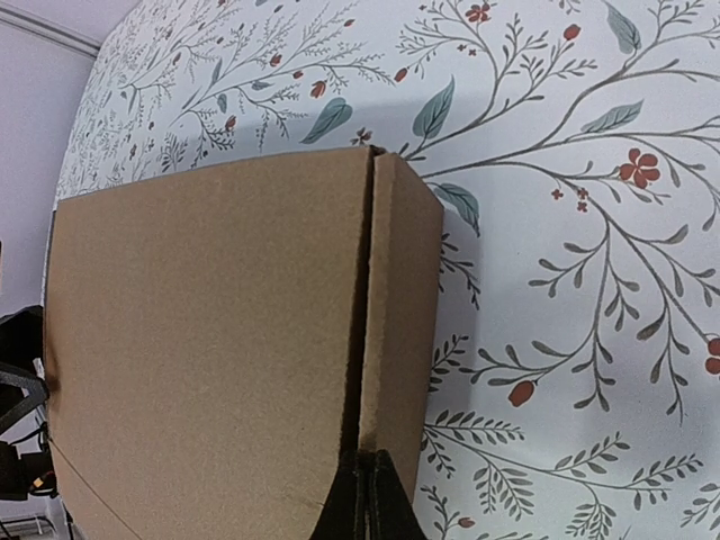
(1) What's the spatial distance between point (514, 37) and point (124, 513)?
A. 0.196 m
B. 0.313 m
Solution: B.
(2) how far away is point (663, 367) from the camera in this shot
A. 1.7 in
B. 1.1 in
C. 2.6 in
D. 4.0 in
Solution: D.
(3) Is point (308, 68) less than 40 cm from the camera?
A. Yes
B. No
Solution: A.
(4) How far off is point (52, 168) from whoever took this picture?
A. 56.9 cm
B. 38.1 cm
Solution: A.
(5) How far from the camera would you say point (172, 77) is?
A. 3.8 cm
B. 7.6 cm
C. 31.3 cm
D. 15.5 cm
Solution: C.
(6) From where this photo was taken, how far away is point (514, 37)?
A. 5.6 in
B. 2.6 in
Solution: A.
